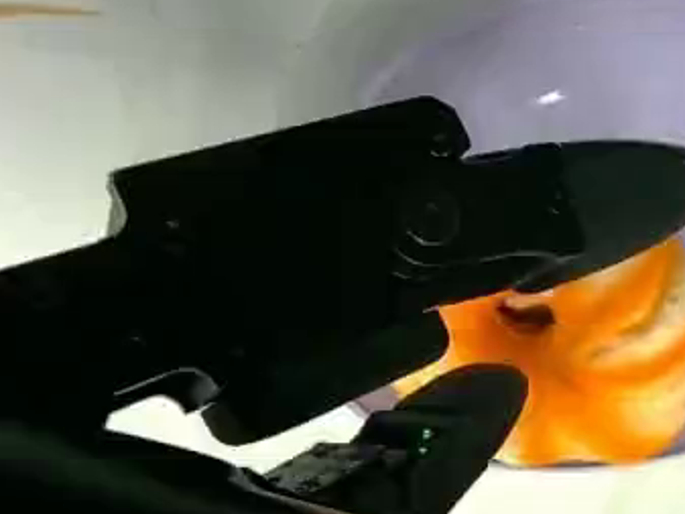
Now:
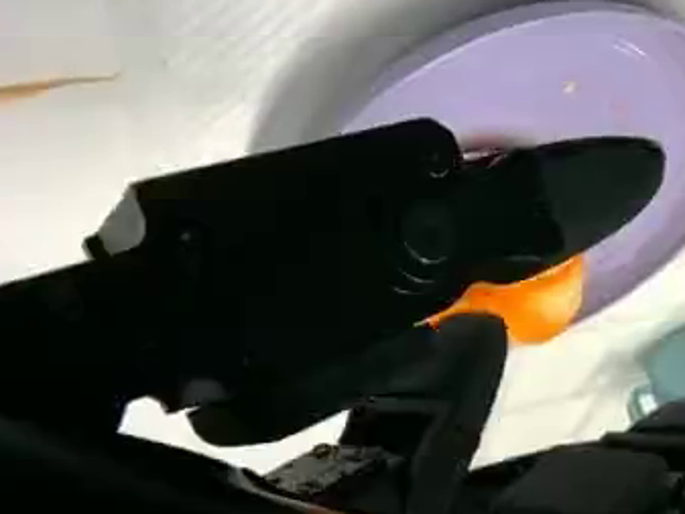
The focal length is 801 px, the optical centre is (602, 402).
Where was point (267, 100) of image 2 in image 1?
[290, 73]
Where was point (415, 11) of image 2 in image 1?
out of view
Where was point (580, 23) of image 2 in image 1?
out of view
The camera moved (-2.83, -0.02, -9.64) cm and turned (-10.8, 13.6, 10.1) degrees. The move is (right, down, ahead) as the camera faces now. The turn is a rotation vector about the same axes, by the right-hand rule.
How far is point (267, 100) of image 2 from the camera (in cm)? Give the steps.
Match in image 1: (290, 73)
Lens distortion: small
Corrected for the turn = (290, 73) rotated by (10.8, -13.6, -10.1) degrees = (-95, -93)
Disparity in x = -95 - 267 = -362 px
Pixels from centre = -95 - 602 = -697 px
Depth = (focal length · move right - pixels from centre · move ahead) / disparity = (801 · (-2.83) - (-697) · (-9.64)) / (-362) = (-2266.83 - 6719.08) / (-362) = -8985.91 / (-362) = 24.8 cm
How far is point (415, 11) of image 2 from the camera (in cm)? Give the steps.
Match in image 1: out of view, so can't triangulate
Estimated depth ≈ 24.5 cm
